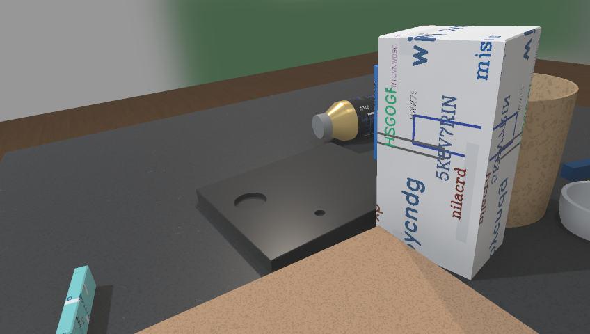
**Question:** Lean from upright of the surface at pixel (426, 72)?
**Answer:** 0 degrees

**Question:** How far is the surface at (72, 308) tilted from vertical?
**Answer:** 89 degrees

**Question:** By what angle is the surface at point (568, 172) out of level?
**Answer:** 90 degrees

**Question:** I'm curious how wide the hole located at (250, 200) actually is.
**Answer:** 1.2 inches

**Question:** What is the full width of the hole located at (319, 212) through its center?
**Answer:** 0.4 inches

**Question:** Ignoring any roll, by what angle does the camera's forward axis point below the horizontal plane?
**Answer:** 25 degrees

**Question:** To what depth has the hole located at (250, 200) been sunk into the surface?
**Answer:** 0.2 inches

